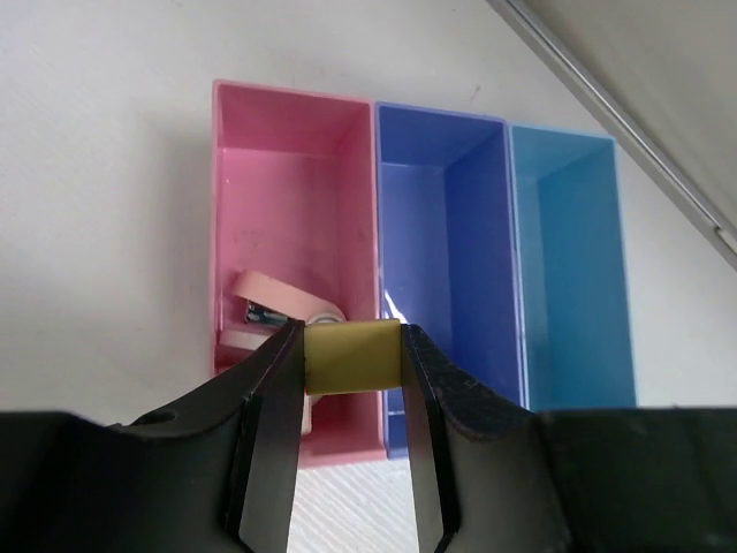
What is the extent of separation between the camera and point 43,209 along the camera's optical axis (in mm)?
234

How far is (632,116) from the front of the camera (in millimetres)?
392

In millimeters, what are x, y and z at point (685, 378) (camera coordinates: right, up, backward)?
(250, -76, -354)

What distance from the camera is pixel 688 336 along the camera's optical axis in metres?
0.361

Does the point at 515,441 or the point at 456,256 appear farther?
the point at 456,256

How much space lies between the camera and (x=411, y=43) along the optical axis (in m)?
0.317

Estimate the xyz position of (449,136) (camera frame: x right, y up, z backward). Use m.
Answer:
(0.044, 0.082, -0.252)

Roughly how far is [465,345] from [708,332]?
24.2cm

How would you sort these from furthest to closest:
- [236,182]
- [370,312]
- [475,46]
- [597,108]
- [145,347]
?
[597,108]
[475,46]
[236,182]
[145,347]
[370,312]

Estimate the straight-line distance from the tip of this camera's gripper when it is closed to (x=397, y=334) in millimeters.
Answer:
15

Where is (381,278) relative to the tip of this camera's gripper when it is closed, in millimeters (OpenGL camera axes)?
(10, 18, -59)

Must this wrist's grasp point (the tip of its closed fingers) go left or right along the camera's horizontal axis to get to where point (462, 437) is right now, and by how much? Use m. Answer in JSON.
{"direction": "right", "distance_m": 0.017}

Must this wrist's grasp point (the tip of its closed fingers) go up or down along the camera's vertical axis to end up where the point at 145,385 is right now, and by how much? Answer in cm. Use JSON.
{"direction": "down", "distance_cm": 3.8}

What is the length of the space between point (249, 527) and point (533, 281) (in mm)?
275

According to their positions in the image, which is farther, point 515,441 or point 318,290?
point 318,290

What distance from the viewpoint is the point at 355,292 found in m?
0.237

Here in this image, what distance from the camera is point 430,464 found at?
8.1 cm

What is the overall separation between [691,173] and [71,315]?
488 millimetres

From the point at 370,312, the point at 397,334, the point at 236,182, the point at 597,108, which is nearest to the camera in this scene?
the point at 397,334

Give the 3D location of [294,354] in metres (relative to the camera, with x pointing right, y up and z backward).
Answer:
(-0.021, -0.019, -0.121)

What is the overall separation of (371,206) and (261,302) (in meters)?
0.077

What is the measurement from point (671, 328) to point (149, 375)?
37.8 cm

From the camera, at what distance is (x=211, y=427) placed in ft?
0.214

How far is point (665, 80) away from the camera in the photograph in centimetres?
35.6

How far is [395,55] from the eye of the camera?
1.022 feet

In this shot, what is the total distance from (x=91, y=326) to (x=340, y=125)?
0.168m

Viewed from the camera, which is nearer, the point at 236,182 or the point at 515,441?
the point at 515,441
